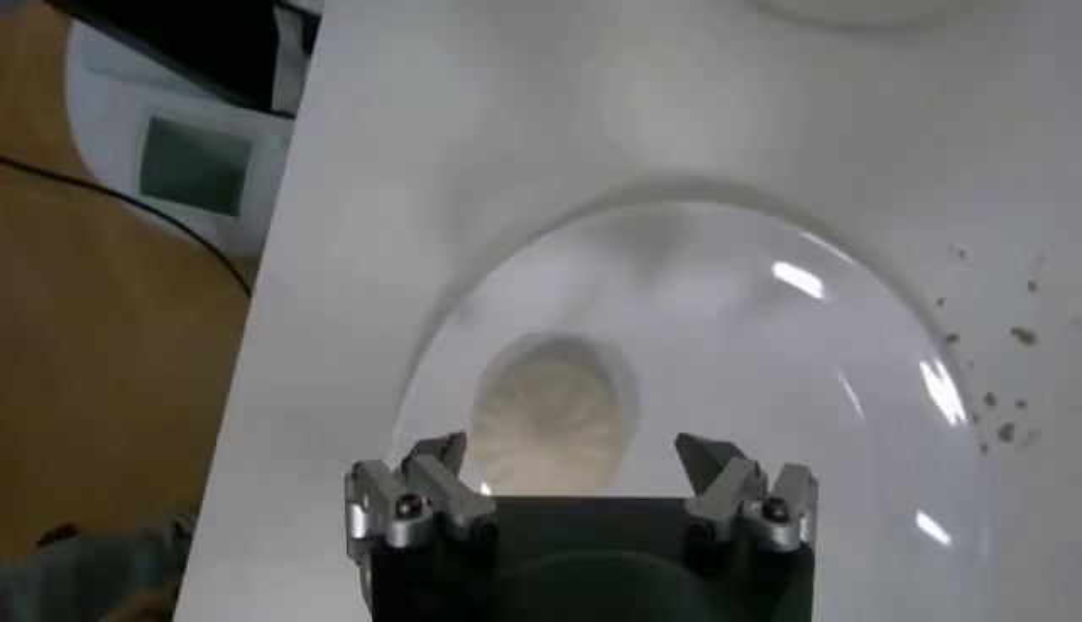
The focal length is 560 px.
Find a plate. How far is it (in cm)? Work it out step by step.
Pixel: (715, 320)
Edges: (468, 293), (986, 489)
Apparent span = √((986 − 468)² + (489 − 293)²) = 554 px
True span ≈ 30.7 cm
Depth = focal length × true span / apparent span = 560 × 30.7 / 554 = 31.0 cm
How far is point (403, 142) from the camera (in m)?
0.33
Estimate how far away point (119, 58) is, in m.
0.82
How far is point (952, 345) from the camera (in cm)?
32.1
